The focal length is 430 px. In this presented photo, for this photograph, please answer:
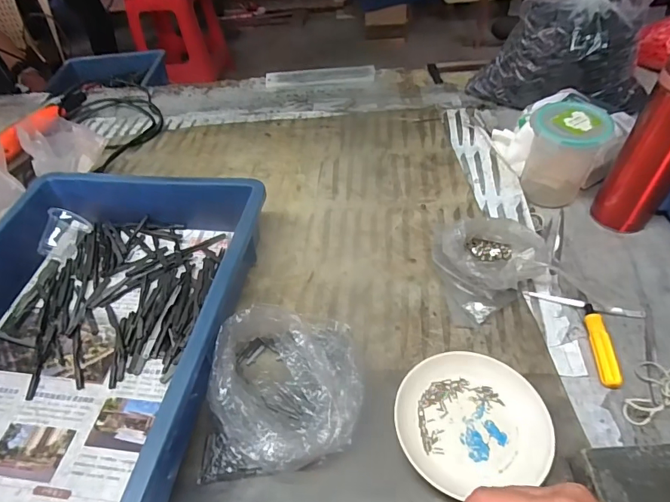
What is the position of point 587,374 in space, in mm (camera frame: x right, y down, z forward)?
(225, 110, 395)

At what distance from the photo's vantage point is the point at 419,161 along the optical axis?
0.61 metres

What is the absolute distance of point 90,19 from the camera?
1.83m

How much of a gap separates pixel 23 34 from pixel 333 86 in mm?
1141

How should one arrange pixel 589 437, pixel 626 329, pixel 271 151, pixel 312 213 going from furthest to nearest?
1. pixel 271 151
2. pixel 312 213
3. pixel 626 329
4. pixel 589 437

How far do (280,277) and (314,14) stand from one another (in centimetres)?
245.7

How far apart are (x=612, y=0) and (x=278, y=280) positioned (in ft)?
1.93

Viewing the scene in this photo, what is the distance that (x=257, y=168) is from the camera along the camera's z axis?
2.040 ft

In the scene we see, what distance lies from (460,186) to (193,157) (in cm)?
39.6

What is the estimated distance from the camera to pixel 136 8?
170.0 cm

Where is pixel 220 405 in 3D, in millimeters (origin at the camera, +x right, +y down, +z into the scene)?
(-93, 125, 343)

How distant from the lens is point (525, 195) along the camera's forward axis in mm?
548

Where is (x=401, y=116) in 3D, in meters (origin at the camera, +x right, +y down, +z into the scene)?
(0.105, -0.214, 0.685)

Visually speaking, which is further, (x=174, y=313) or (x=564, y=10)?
(x=564, y=10)

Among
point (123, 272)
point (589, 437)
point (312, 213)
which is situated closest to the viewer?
point (589, 437)

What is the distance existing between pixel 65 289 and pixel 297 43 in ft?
8.02

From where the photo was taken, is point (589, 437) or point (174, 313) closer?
point (589, 437)

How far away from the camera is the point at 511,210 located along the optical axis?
538mm

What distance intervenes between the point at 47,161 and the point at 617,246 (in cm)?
69.9

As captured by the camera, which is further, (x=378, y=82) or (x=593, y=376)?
(x=378, y=82)

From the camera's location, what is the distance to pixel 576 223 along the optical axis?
523 mm

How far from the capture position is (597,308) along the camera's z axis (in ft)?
1.42

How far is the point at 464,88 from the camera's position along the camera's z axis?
73.3 cm
